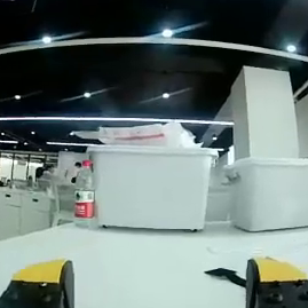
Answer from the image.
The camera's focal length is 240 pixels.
the white desk located at (154, 296) depth estimate ... 247mm
the white desk located at (154, 296) distance from the spot at (127, 293) ... 31mm
the small red-labelled bottle located at (83, 197) distance to camera ... 732mm
est. distance the small black strap located at (225, 274) to the small red-labelled bottle located at (83, 197) ... 533mm
